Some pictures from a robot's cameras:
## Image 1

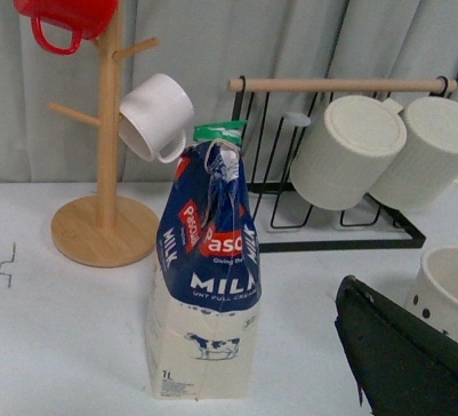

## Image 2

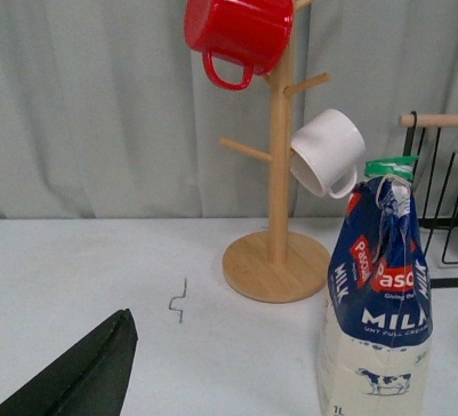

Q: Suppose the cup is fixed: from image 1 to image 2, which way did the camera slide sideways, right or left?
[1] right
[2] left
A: 2
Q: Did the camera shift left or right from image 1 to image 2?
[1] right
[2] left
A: 2
